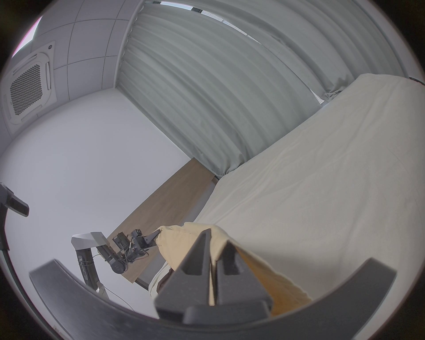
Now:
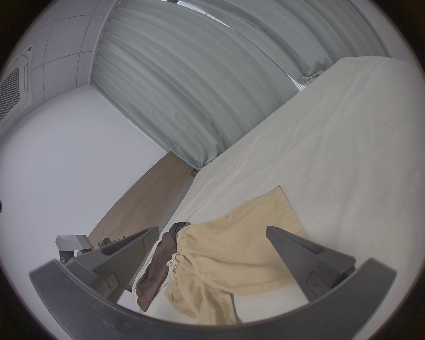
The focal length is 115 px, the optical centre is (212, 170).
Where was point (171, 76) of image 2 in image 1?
[199, 87]
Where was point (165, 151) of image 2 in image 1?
[189, 157]
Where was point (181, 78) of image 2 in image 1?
[208, 89]
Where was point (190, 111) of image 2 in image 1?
[216, 122]
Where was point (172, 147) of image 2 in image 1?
[195, 154]
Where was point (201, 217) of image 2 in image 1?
[227, 225]
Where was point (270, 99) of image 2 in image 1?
[294, 114]
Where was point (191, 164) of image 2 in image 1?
[213, 171]
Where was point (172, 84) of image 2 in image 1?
[199, 94]
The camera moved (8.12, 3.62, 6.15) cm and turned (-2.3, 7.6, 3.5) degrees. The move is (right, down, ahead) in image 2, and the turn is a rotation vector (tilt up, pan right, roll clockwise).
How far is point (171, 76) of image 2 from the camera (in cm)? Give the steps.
Match in image 1: (199, 87)
Lens distortion: too large to triangulate
Depth ≈ 88.6 cm
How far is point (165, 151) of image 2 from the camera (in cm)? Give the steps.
Match in image 1: (189, 157)
Lens distortion: small
Corrected for the turn = (189, 157) rotated by (2.3, -7.6, -3.5) degrees = (172, 154)
Parallax in x = 172 − 165 = 7 px, too small to triangulate
Depth ≈ 148.6 cm
